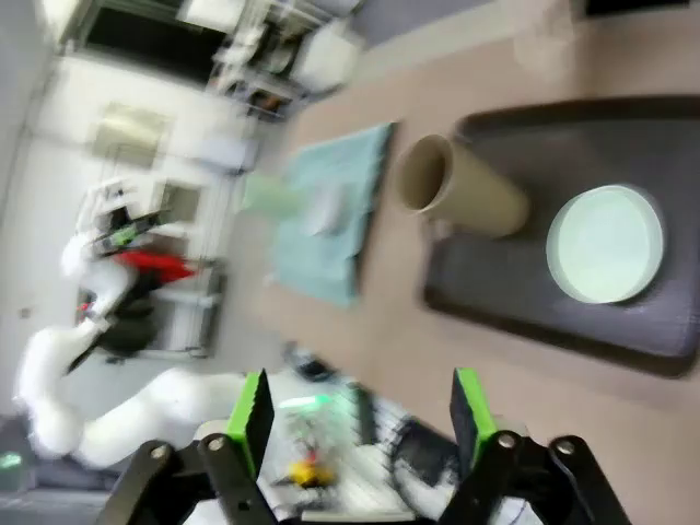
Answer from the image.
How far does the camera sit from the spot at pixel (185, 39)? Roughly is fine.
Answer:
About 377 centimeters from the camera.
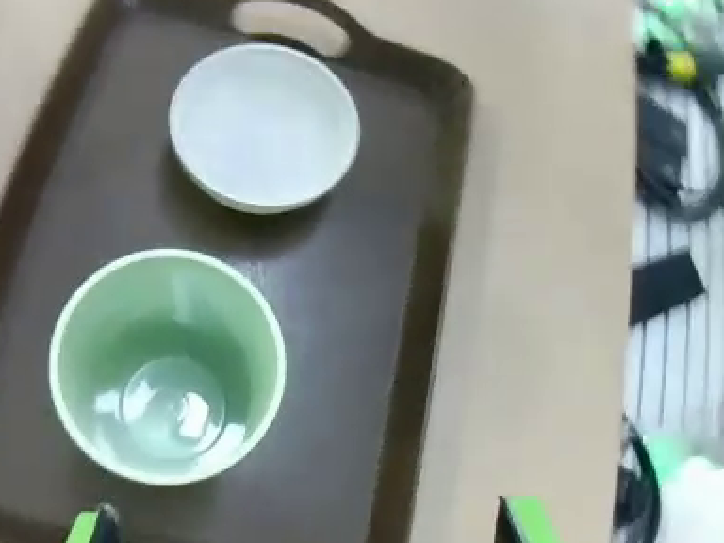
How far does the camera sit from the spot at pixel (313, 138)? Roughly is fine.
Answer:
About 45 centimeters from the camera.
